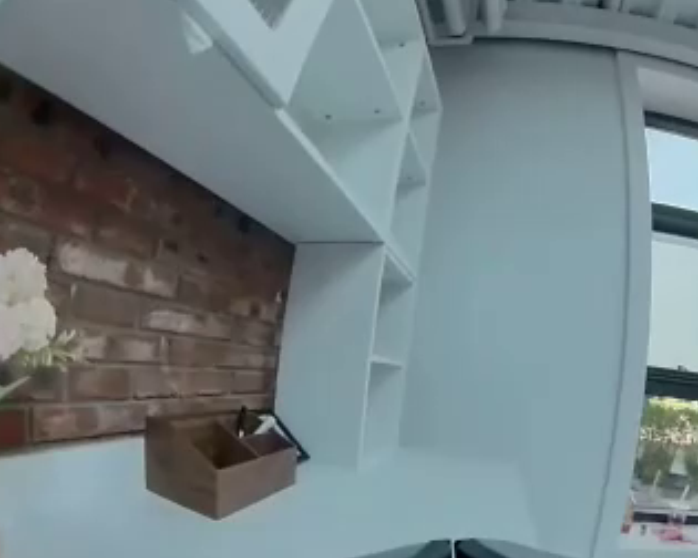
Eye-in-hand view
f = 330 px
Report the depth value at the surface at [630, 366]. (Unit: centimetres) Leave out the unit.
91.1

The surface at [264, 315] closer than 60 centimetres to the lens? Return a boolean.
false

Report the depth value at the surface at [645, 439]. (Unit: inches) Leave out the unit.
39.9

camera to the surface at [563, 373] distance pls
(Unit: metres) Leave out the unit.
1.002

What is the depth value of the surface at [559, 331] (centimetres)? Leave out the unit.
105.6

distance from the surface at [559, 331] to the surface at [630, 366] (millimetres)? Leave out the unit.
310

